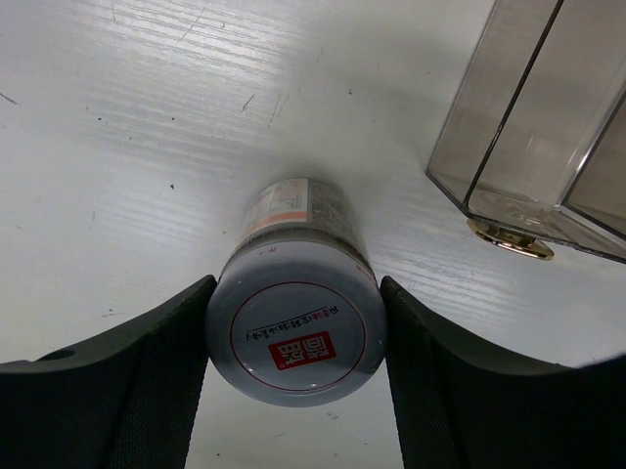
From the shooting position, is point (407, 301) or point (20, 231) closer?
point (407, 301)

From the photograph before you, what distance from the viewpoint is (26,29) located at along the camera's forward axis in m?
0.17

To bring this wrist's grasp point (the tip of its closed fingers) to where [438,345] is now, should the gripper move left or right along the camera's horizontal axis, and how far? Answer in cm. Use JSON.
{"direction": "right", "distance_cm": 3.3}

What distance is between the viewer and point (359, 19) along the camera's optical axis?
17.2 centimetres

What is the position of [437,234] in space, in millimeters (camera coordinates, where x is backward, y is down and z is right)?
(-215, -2, 70)

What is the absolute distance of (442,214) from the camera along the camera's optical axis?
0.689 feet

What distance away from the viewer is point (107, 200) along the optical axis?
204 mm

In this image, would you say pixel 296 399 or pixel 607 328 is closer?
pixel 296 399

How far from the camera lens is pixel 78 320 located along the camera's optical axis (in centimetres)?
23.4

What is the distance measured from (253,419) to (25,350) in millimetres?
154

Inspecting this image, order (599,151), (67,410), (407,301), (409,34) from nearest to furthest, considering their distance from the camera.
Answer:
(67,410) < (407,301) < (409,34) < (599,151)

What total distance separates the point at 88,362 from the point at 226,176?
0.469 ft

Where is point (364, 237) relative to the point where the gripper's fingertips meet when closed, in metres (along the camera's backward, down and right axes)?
(-0.065, -0.017, 0.035)

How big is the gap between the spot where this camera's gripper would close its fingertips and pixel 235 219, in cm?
7.5

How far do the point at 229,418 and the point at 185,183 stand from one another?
0.17 meters

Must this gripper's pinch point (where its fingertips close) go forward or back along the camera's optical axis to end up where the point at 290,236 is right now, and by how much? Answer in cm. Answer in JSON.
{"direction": "back", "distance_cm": 2.4}

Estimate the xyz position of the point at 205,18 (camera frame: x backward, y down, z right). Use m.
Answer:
(-0.171, -0.099, -0.048)

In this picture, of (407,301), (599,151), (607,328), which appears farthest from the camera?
(607,328)

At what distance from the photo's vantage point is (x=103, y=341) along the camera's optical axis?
85mm

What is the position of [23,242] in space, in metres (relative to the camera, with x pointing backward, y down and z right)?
(-0.212, 0.003, -0.162)

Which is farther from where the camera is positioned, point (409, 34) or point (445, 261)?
point (445, 261)

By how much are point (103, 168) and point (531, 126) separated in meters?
0.22

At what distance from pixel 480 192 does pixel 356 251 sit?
0.309ft

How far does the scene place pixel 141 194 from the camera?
20.3cm

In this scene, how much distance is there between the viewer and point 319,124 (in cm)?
19.0

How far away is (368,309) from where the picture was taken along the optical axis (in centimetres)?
11.9

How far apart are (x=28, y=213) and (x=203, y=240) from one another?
9.5 centimetres
